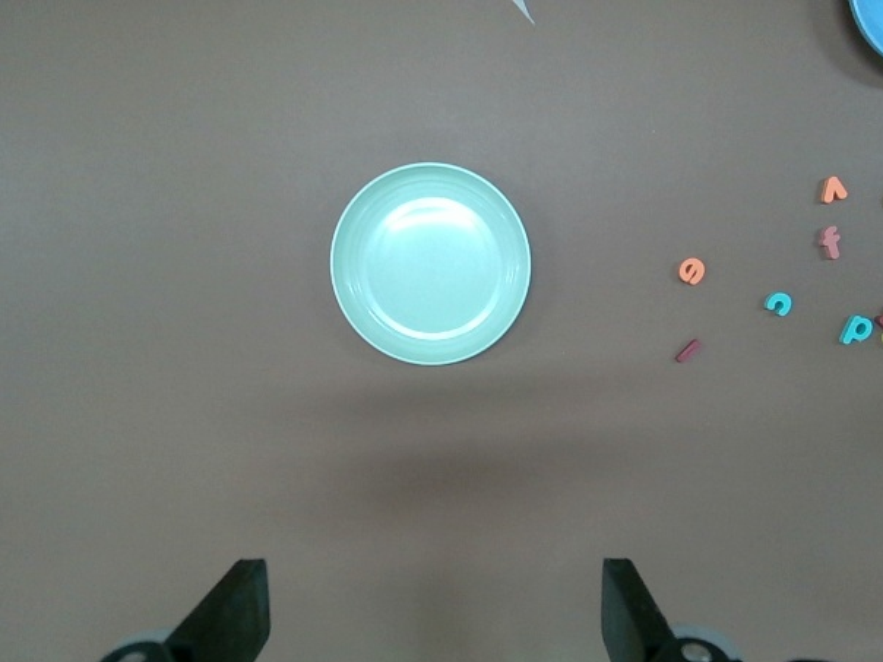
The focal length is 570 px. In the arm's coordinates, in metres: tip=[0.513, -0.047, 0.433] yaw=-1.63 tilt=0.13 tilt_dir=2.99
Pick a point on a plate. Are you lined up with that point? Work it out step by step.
Plate: pixel (430, 247)
Going straight down, the gripper lands at: (467, 328)
Gap right in the image ≈ -0.035 m
Gap up in the image ≈ 0.081 m
Image right, in the arm's axes = (cos(yaw), sin(yaw)) = (cos(-1.63), sin(-1.63)) = (-0.059, -0.998)
Image up, in the arm's axes = (-sin(yaw), cos(yaw)) = (0.998, -0.059)
Move = gap right * image right + gap up * image up = -0.035 * (-0.059, -0.998) + 0.081 * (0.998, -0.059) = (0.083, 0.030) m
Target = tip + move = (0.513, -0.047) + (0.083, 0.030) = (0.596, -0.017) m
Distance to move = sqrt(0.083^2 + 0.030^2) = 0.088 m
Lined up (within 0.02 m)? 0.088 >= 0.02, so no
